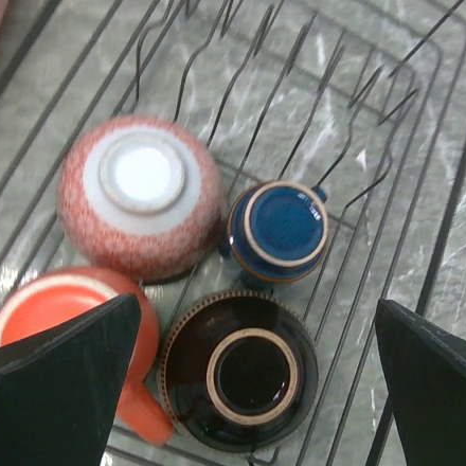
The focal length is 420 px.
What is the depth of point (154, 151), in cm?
24.7
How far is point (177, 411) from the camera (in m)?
0.249
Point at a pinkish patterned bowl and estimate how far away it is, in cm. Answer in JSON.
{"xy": [143, 207], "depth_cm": 24.0}
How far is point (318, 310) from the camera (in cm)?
34.4
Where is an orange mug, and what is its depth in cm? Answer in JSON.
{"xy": [64, 293], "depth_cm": 18.0}
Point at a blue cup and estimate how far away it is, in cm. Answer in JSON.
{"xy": [278, 221], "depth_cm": 23.8}
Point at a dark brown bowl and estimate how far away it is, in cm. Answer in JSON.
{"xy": [237, 378], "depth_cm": 23.5}
